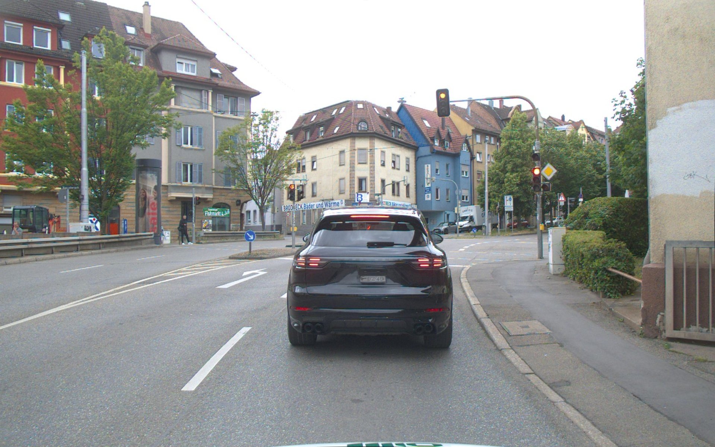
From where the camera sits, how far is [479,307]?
32.0 ft

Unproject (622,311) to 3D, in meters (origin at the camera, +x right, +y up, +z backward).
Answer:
(3.61, -1.22, -8.36)

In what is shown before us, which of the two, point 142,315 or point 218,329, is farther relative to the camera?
point 142,315

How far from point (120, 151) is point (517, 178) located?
44419 millimetres

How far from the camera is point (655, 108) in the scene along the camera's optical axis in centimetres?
747

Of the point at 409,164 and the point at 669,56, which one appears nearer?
the point at 669,56

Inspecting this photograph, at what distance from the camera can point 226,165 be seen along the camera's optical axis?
5770 centimetres

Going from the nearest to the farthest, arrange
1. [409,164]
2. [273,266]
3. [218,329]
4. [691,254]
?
[691,254] < [218,329] < [273,266] < [409,164]

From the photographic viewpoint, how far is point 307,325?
6693 mm

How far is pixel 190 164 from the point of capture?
179 ft

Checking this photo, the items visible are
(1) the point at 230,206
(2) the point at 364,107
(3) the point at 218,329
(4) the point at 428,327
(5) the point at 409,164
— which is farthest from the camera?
(5) the point at 409,164

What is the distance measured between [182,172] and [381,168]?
25959 millimetres

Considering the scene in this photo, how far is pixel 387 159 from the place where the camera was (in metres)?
73.4

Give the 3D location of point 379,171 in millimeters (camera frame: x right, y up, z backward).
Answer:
(1937, 5494, -71655)

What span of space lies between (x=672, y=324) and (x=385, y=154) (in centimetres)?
6641

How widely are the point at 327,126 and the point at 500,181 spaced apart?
22.4m

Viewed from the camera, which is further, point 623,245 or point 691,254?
point 623,245

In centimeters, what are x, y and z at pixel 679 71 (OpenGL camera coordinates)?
(386, 172, -734)

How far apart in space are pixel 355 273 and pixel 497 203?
6103cm

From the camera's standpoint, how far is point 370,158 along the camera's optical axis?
70.3 meters

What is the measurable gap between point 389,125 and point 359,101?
15.3 ft

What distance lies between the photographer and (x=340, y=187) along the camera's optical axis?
236ft

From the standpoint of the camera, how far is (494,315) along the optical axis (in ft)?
29.7
